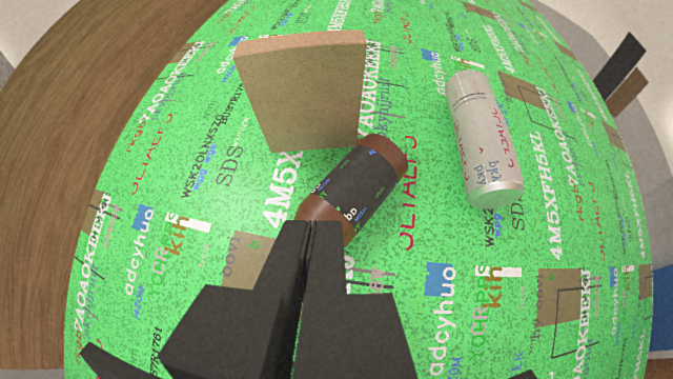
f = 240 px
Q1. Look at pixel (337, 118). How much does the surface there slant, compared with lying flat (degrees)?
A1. ~90°.

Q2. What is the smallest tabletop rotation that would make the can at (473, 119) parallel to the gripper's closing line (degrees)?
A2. ~86°.

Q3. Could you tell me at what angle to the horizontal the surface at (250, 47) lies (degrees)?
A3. ~1°.

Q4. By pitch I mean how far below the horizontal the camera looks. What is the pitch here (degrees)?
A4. ~66°.

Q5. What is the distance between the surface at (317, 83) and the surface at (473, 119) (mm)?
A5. ~136 mm.

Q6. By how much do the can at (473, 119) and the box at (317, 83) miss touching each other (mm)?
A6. ~93 mm.

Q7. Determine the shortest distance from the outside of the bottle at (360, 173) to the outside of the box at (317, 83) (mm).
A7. ~9 mm.

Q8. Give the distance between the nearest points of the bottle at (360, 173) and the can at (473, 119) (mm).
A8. ~52 mm.

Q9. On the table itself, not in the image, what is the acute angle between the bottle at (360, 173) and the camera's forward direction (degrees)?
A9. ~41°.

